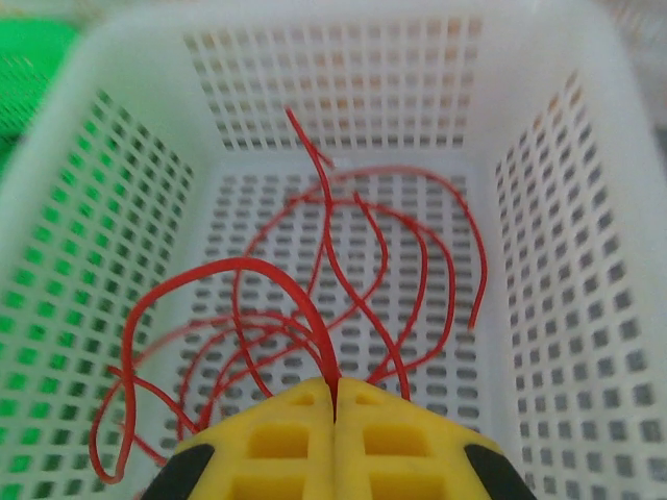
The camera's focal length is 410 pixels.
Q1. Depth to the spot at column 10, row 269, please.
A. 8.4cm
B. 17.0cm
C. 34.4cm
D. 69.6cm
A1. B

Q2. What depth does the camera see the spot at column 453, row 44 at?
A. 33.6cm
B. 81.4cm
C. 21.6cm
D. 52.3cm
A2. C

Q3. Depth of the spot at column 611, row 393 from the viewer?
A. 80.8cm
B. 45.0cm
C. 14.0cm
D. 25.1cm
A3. C

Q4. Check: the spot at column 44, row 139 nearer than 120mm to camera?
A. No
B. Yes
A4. A

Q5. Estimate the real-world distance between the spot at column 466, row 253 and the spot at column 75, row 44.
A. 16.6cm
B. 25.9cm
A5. B

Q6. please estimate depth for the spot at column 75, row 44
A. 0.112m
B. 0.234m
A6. B

